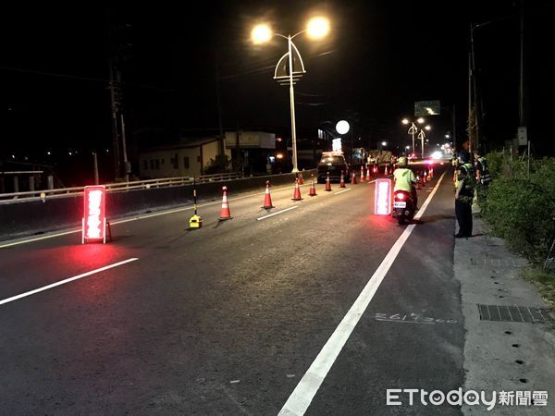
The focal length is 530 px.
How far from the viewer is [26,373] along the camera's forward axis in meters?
4.34

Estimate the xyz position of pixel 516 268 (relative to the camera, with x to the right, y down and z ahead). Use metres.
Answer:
(3.58, 0.91, 7.88)

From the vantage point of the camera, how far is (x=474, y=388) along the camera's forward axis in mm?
3994

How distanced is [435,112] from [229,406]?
224 feet

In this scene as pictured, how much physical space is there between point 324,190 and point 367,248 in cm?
1648

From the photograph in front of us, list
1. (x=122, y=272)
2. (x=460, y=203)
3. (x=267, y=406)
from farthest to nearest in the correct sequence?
(x=460, y=203) > (x=122, y=272) > (x=267, y=406)

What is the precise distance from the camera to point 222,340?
16.7 feet

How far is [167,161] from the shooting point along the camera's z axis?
58.5m

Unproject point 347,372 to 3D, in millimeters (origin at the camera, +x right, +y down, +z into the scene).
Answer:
(571, 1342, 4293)

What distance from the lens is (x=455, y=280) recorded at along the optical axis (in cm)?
735

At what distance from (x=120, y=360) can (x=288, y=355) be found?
147cm

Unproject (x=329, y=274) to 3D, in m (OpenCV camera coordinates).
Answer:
(0.78, 0.99, 7.86)

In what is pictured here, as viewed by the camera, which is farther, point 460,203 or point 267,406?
point 460,203

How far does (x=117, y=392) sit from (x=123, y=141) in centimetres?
2731

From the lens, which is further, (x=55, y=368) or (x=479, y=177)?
(x=479, y=177)

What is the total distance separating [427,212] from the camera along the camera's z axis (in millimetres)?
16078

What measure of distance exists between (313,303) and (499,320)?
2070 millimetres

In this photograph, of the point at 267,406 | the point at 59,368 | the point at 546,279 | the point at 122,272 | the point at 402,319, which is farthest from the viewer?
the point at 122,272

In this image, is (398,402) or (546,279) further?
(546,279)

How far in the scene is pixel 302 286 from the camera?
7188 mm

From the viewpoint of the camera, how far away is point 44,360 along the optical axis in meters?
4.63

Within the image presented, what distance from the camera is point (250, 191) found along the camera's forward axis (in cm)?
2783

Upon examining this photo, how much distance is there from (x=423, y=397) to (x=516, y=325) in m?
2.05
